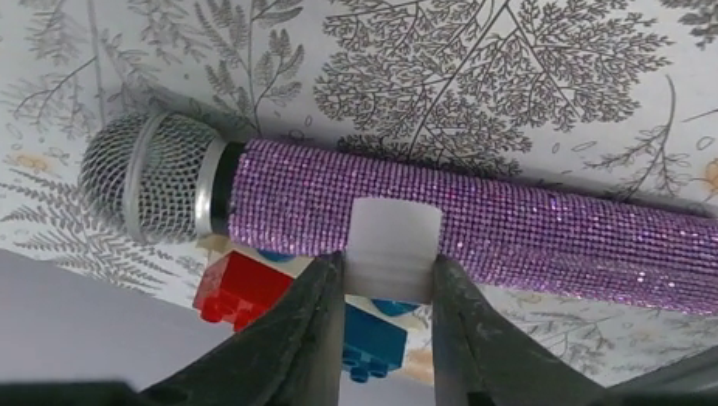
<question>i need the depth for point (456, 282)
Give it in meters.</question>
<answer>0.120 meters</answer>
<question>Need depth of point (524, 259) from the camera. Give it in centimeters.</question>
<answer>23.5 centimeters</answer>
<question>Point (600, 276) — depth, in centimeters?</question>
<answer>23.4 centimeters</answer>
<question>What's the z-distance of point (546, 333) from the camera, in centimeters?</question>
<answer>36.5 centimeters</answer>
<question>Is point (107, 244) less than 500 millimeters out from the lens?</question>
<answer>yep</answer>
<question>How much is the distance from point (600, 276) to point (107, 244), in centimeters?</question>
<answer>27.0 centimeters</answer>
